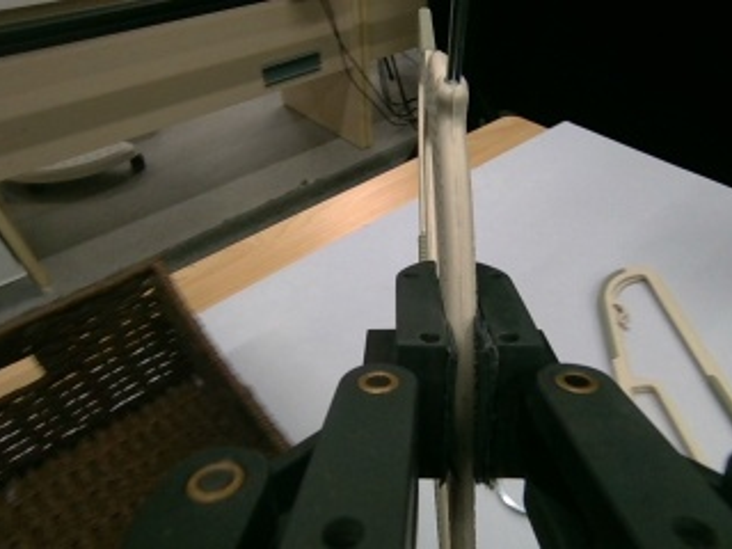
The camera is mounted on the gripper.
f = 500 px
Operator: dist the surface at (58, 456) to the surface at (376, 355)?
(A) 641 millimeters
(B) 383 millimeters
Robot: B
Operator: What's the depth of the surface at (376, 355) in this frame?
(A) 351 millimeters
(B) 87 millimeters
(C) 43 millimeters
(D) 174 millimeters
Robot: B
Operator: Find the distance between the surface at (120, 291) and the camera.
(A) 753 millimeters
(B) 3488 millimeters
(C) 350 millimeters
(D) 1621 millimeters
Robot: C
Operator: distance from camera to the surface at (195, 266)?
(A) 1149 millimeters
(B) 556 millimeters
Robot: B
Operator: Which is the more faraway one, the surface at (58, 456) or the surface at (264, 204)?
(A) the surface at (264, 204)
(B) the surface at (58, 456)
Robot: A
Operator: Where along the depth axis is the surface at (403, 106), counting from the camera?
(A) 9649 millimeters
(B) 21145 millimeters
(C) 4403 millimeters
(D) 2009 millimeters
Robot: D
Operator: Camera-to-surface at (142, 451) range?
(A) 220 millimeters
(B) 371 millimeters
Robot: B
